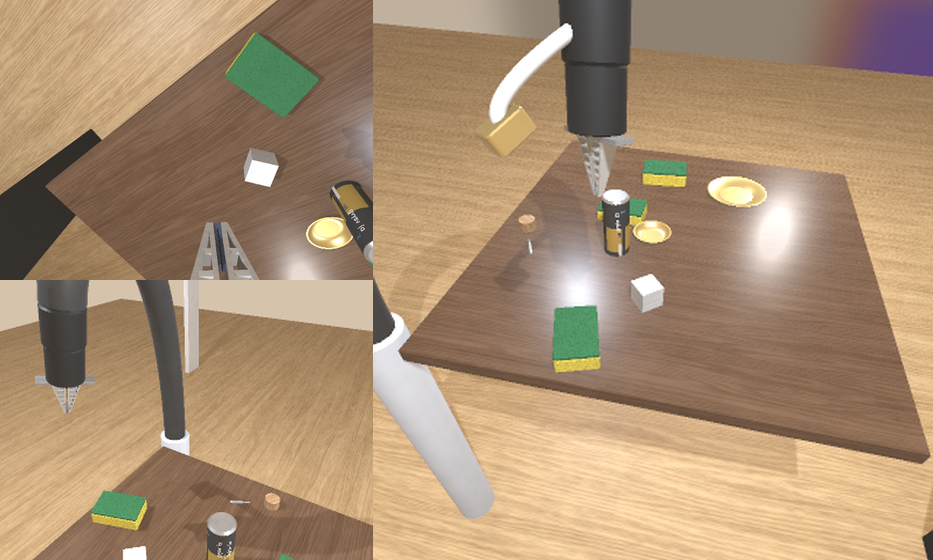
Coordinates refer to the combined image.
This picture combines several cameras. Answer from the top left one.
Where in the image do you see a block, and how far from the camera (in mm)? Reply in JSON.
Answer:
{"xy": [260, 167], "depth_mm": 388}

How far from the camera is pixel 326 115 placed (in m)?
0.377

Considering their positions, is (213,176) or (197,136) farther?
(213,176)

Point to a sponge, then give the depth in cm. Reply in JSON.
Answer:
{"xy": [270, 75], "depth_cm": 33.2}

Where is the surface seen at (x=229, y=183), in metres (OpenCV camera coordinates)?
(0.085, 0.085, 0.464)

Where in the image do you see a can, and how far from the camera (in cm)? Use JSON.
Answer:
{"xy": [356, 213], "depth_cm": 35.4}

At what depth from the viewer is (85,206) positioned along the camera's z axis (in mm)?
563

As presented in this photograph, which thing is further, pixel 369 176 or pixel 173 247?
pixel 173 247

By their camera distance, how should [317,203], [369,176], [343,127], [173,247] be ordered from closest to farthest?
1. [343,127]
2. [369,176]
3. [317,203]
4. [173,247]

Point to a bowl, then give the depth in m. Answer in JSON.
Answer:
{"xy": [328, 233], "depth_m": 0.470}

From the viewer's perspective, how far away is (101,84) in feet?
3.822

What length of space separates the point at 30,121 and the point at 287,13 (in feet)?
4.734

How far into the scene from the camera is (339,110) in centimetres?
37.0

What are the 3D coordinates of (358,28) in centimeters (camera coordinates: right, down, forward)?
(23.4, -15.2, 32.0)

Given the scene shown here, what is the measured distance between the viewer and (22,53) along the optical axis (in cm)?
116.6

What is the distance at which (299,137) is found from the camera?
400 millimetres

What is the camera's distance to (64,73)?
1175 millimetres

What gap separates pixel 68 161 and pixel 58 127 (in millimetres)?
364

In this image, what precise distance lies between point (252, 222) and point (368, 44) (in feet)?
1.209

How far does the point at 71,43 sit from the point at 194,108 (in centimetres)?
97.2

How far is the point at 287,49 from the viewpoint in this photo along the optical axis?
346mm
